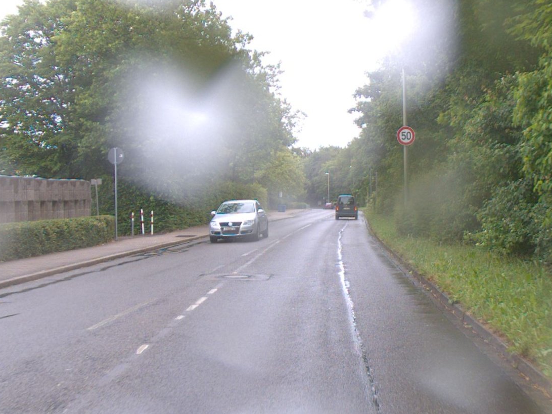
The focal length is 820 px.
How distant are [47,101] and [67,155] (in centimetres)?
277

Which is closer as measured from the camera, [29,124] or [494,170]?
[494,170]

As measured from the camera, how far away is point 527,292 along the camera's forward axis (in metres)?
9.83

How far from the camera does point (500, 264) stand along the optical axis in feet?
44.1

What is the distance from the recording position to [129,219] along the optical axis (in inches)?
1483

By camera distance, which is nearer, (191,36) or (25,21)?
(191,36)

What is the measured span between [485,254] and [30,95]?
29.9m

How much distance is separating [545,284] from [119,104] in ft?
90.7

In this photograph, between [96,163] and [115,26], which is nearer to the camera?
[115,26]

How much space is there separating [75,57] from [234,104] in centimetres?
1208

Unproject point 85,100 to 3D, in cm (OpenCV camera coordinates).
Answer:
(-830, -445, 3617)

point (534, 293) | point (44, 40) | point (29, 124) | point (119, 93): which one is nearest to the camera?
point (534, 293)

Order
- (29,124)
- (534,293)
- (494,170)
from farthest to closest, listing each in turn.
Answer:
1. (29,124)
2. (494,170)
3. (534,293)

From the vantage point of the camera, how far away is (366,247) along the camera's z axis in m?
24.6

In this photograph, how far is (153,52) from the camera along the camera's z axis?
36.1 metres

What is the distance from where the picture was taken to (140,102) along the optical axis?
3567 cm

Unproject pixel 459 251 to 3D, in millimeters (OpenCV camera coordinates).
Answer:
(3678, 854, 16159)

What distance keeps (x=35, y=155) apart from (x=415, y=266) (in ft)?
94.1

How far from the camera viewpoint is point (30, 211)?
961 inches

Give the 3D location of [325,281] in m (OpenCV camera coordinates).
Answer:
(0.90, 1.28, 14.73)

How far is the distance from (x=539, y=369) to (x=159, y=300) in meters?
6.83

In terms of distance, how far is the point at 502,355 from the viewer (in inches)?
314

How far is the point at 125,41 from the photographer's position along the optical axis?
125 ft
